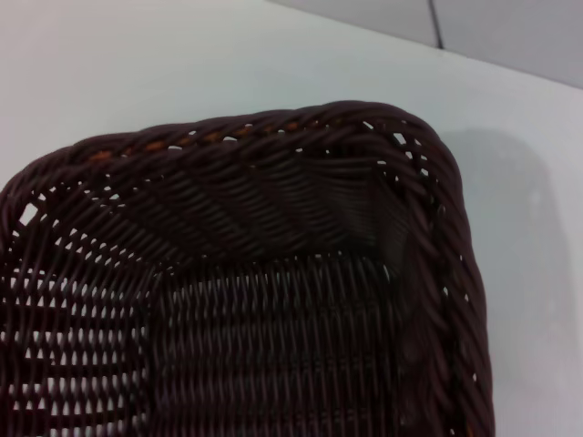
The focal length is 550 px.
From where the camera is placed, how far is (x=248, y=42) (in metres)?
0.369

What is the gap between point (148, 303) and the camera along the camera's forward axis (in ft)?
1.065

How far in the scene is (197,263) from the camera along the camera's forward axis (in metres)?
0.323

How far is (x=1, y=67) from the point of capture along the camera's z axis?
0.446 meters

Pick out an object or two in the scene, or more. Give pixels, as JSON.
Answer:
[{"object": "basket", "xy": [274, 191]}]
